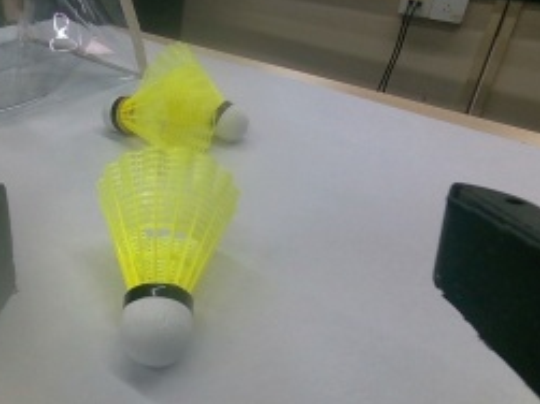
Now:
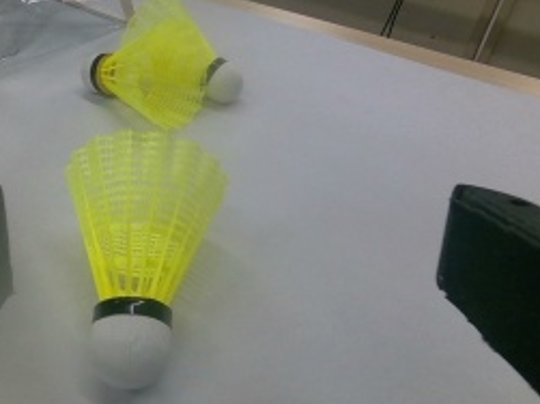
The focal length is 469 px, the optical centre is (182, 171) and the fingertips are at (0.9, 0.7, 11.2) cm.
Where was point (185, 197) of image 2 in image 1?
[204, 203]
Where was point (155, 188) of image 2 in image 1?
[179, 193]
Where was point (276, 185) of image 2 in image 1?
[281, 209]
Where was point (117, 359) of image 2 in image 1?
[146, 335]
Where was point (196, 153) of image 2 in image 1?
[213, 166]
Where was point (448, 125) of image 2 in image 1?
[436, 161]
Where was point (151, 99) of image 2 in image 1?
[166, 137]
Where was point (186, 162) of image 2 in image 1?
[204, 173]
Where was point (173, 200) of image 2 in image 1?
[193, 205]
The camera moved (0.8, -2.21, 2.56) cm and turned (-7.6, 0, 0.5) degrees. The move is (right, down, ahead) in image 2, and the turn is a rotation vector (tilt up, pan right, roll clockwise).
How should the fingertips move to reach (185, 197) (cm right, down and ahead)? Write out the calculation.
Match in image 1: (204, 203)
Lens distortion: small
With the camera's turn undone = (204, 203) rotated by (7.6, 0, -0.5) degrees = (204, 141)
Shift in y = 141 - 197 = -56 px
Pixels from centre = 141 - 171 = -30 px
Depth = (focal length × move down - pixels from centre × move ahead) / shift = (469 × (-2.21) - (-30) × 2.56) / (-56) = (-1036.49 - (-76.8)) / (-56) = -959.69 / (-56) = 17.1 cm
Right of the camera = (x - centre x) × depth / focal length = (185 - 182) × 17.1 / 469 = 0.1 cm
Down from the camera = (y - centre y) × depth / focal length = (197 - 171) × 17.1 / 469 = 0.9 cm
Offset = (right, down, depth) - fingertips = (0.1, 0.9, 17.1) - (0.9, 0.7, 11.2) = (-0.8, 0.2, 5.9) cm
Would closing now pinch that exact spot? no
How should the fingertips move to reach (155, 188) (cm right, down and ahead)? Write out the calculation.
Match in image 1: (179, 193)
Lens distortion: small
With the camera's turn undone = (179, 193) rotated by (7.6, 0, -0.5) degrees = (179, 131)
Shift in y = 131 - 188 = -57 px
Pixels from centre = 131 - 171 = -40 px
Depth = (focal length × move down - pixels from centre × move ahead) / shift = (469 × (-2.21) - (-40) × 2.56) / (-57) = (-1036.49 - (-102.4)) / (-57) = -934.09 / (-57) = 16.4 cm
Right of the camera = (x - centre x) × depth / focal length = (155 - 182) × 16.4 / 469 = -0.9 cm
Down from the camera = (y - centre y) × depth / focal length = (188 - 171) × 16.4 / 469 = 0.6 cm
Offset = (right, down, depth) - fingertips = (-0.9, 0.6, 16.4) - (0.9, 0.7, 11.2) = (-1.8, -0.1, 5.2) cm
Would closing now pinch that exact spot? no
